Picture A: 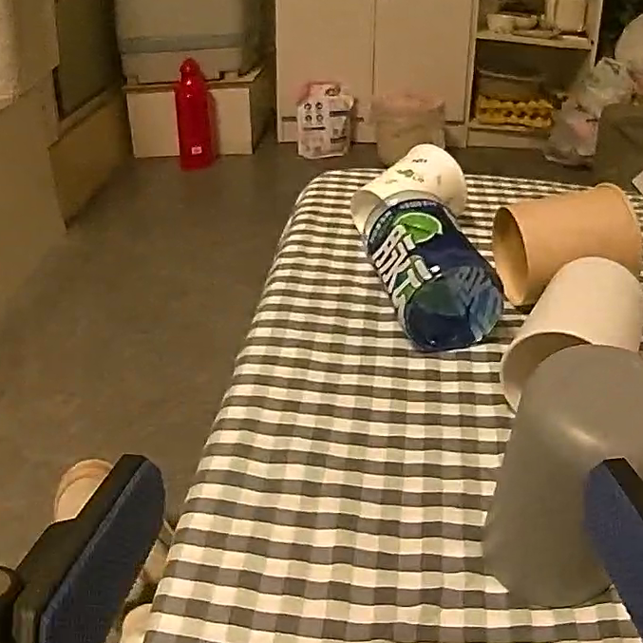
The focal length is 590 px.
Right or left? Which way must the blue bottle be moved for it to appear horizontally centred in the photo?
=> Left.
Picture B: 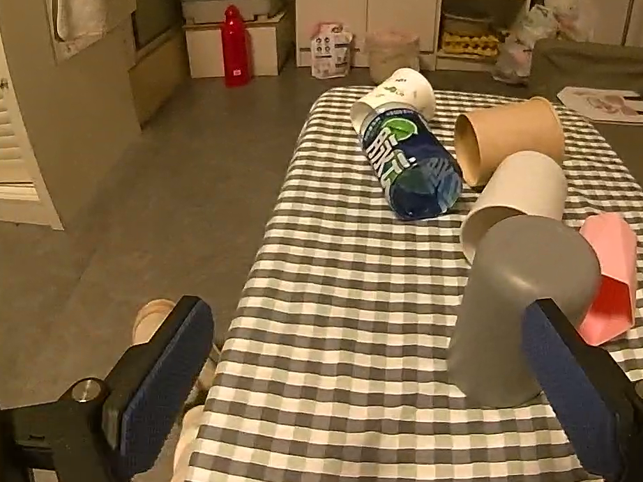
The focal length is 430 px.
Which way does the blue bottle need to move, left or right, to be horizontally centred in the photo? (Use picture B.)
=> Left.
